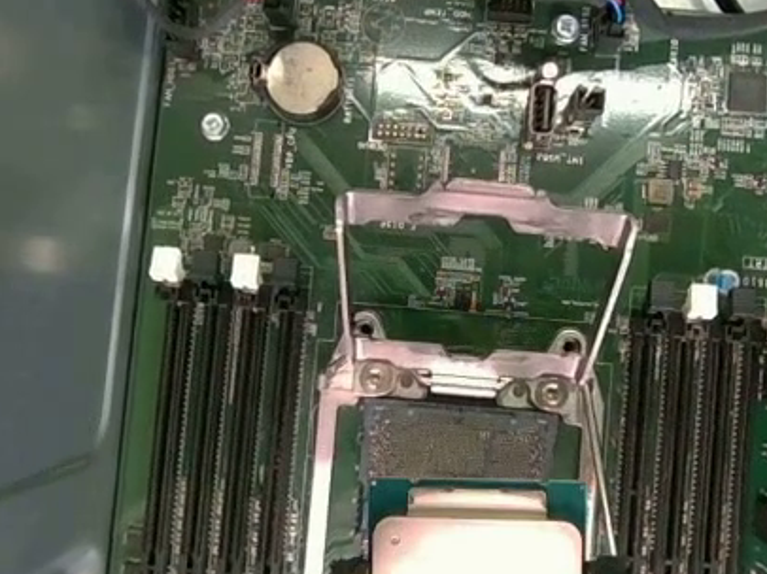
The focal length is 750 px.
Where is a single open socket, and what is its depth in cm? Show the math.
Pixel: (465, 446)
Endpoints: (359, 443), (580, 443)
Span in the image = 580 - 359 = 221 px
Actual span ≈ 5.9 cm
Distance = focal length * actual span / span in the image = 750 * 5.9 / 221 = 20.0 cm
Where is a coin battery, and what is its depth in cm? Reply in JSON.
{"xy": [301, 78], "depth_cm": 20.2}
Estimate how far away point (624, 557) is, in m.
0.197
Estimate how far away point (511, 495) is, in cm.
15.4
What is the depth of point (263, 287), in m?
0.196
